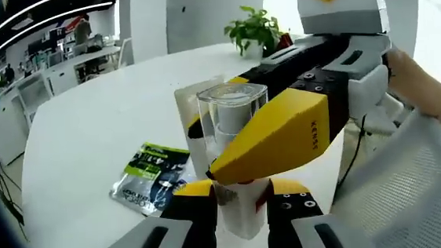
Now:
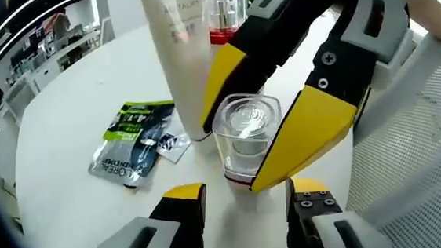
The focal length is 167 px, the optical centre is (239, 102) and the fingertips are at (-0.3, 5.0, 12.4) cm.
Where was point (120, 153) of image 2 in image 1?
[140, 188]
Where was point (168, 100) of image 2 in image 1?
[184, 149]
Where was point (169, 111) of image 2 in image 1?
[185, 159]
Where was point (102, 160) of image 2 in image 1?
[122, 189]
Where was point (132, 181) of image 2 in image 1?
[150, 212]
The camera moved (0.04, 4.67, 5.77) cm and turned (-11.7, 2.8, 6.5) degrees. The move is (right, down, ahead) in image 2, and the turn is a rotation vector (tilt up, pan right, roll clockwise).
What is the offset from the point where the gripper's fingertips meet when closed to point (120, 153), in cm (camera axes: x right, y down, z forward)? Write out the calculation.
Match in image 1: (140, 188)
Lens distortion: too large to triangulate
Estimated depth ~ 17.7 cm
Right of the camera ~ -16.3 cm
Down from the camera ~ 6.9 cm
From the fingertips = (right, down, depth) - fingertips = (-16.3, 6.9, 17.7) - (-0.3, 5.0, 12.4) = (-16.0, 1.9, 5.3) cm
Would closing now pinch that exact spot? no
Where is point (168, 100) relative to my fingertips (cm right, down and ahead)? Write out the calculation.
Match in image 1: (184, 149)
Lens distortion: too large to triangulate
Estimated depth ~ 27.6 cm
Right of the camera ~ -12.6 cm
Down from the camera ~ -0.5 cm
From the fingertips = (right, down, depth) - fingertips = (-12.6, -0.5, 27.6) - (-0.3, 5.0, 12.4) = (-12.3, -5.5, 15.2) cm
Would closing now pinch that exact spot? no
